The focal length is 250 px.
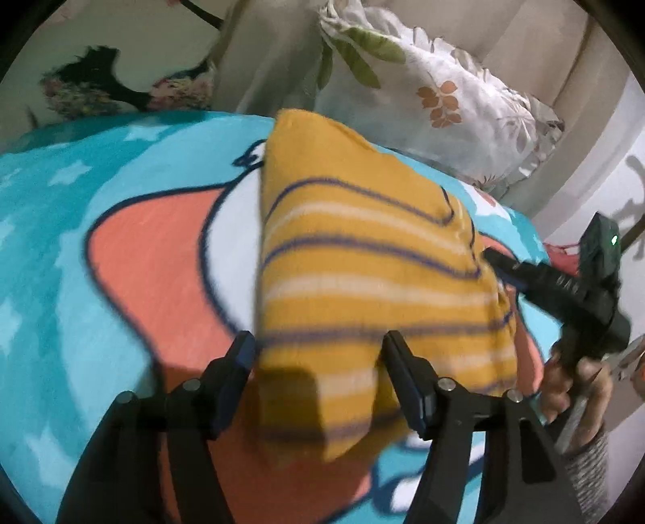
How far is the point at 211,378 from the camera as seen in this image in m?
0.075

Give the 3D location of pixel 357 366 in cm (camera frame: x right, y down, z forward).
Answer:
(1.7, 4.2, 10.1)

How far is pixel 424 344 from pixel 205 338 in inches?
4.85

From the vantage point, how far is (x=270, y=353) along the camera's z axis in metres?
0.103

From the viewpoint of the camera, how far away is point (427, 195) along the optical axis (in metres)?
0.194

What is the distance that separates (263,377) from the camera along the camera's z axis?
10.2 centimetres

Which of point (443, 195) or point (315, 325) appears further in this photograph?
point (443, 195)

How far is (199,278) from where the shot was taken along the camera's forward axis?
0.488 ft

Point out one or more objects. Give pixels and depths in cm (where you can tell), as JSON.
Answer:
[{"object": "white leaf-print pillow", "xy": [435, 92], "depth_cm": 23.6}, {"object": "floral pillow", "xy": [121, 80]}, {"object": "cartoon blanket", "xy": [132, 249], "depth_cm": 14.0}]

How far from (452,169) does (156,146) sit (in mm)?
438

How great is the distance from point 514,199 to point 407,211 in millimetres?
519

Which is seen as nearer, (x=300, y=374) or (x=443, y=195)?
(x=300, y=374)

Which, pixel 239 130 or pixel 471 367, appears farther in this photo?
pixel 239 130

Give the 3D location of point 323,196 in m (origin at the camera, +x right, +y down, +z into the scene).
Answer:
(0.003, -0.041, 0.134)

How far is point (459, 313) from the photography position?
0.136 metres

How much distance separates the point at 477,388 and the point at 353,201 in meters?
0.137

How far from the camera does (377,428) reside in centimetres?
9.6

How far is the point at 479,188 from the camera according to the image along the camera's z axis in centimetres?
40.9
